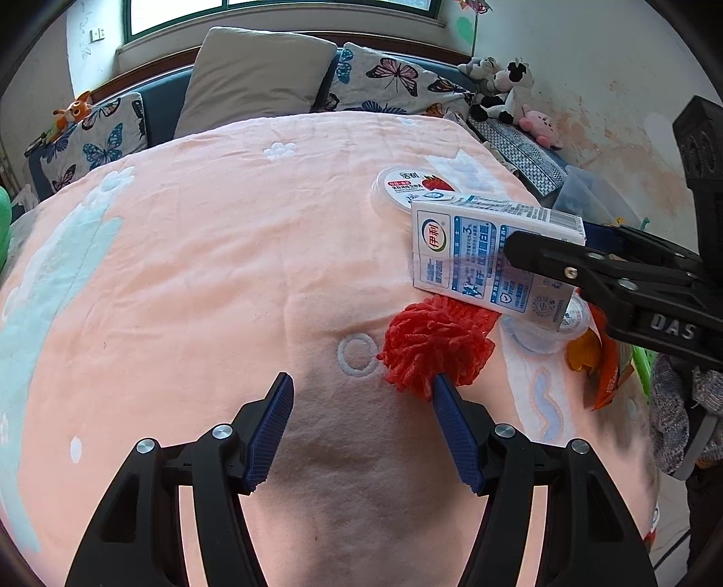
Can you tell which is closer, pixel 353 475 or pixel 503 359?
pixel 353 475

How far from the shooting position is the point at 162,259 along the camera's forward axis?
18.6cm

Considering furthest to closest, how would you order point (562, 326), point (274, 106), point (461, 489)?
point (274, 106), point (562, 326), point (461, 489)

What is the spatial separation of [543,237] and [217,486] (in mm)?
155

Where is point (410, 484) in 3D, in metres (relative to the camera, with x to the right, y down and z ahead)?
(0.028, 0.098, 0.130)

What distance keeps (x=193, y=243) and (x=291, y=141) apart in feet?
0.641

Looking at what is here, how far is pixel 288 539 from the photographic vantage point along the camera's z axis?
10.5 centimetres

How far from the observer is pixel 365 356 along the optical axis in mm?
167

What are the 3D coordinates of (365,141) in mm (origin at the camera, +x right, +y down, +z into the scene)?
(6, -217, 318)

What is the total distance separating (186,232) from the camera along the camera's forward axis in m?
0.203

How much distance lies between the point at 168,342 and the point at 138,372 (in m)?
0.032

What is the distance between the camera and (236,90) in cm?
65.1

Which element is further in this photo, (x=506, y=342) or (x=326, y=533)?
(x=506, y=342)

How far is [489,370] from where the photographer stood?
173 mm

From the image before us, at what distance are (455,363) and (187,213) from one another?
0.255 metres

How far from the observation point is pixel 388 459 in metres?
0.136

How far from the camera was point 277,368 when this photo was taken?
0.156 meters

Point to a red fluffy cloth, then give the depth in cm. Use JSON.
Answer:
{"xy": [434, 347], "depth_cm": 12.6}
